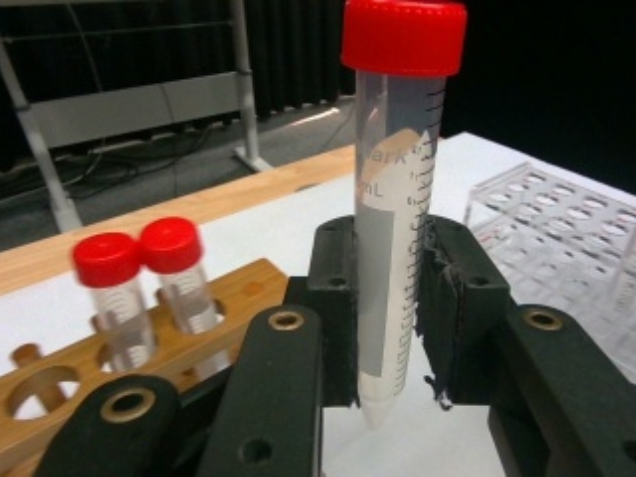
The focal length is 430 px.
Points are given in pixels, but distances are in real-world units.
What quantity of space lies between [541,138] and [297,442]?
115.6cm

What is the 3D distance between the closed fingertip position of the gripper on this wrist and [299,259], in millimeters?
250

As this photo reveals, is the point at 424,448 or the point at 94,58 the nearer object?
the point at 424,448

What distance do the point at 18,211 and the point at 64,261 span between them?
1506 mm

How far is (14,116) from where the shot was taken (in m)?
1.817

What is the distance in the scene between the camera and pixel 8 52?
1.595m

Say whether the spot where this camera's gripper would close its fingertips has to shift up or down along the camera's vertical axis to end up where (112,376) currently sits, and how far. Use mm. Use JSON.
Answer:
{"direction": "down", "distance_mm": 43}

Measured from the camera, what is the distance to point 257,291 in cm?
20.2

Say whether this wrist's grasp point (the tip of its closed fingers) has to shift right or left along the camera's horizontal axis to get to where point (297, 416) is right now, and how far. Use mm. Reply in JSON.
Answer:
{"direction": "left", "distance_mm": 20}

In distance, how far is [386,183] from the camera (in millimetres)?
76

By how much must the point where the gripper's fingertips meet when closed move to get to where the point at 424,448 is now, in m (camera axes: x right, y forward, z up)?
(0.039, 0.112, -0.103)

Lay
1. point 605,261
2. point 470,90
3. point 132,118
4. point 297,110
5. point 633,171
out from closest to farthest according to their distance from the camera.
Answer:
point 605,261
point 633,171
point 470,90
point 132,118
point 297,110

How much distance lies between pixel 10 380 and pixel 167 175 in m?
1.784

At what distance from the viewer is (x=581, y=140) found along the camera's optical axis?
0.923 meters

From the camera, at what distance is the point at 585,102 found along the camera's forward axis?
89.4 cm

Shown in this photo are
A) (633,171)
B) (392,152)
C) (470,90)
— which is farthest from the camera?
(470,90)

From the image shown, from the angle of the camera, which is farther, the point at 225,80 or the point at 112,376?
the point at 225,80

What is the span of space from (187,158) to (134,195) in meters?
0.358

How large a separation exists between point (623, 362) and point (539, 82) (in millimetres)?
919

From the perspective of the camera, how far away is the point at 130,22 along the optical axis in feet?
5.721

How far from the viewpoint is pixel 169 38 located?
187.0 cm

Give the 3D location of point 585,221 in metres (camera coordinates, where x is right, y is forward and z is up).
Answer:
(0.180, 0.278, 0.011)

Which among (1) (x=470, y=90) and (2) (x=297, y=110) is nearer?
(1) (x=470, y=90)

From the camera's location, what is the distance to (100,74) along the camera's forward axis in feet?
5.820

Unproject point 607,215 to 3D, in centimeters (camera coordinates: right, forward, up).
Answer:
(19.9, 28.2, 1.6)

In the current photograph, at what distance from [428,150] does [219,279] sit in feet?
0.505

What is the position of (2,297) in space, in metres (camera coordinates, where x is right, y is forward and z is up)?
(-0.230, 0.330, -0.043)
